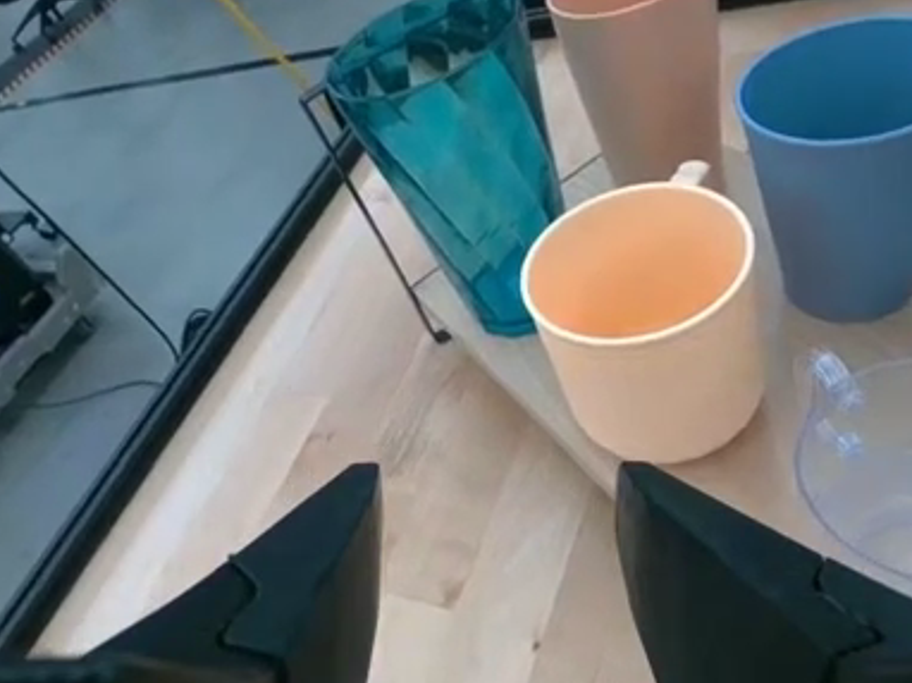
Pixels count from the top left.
Q1. Which vertical edge of the frame is not the closest one to the orange cup at (641, 263), left or right?
A1. left

Q2. Seen from behind a backlit sign showing this photo, does the blue cup at (858, 94) appear to the left or right of the orange cup at (641, 263)?
A2. left

Q3. If the image is read out row by row starting from the top, is the orange cup at (641, 263) reached after the blue cup at (858, 94)?
A3. yes

Q4. To extend this photo's scene beyond the gripper, continuing away from the blue cup at (858, 94), should I add canvas on the right or left edge?
A4. left

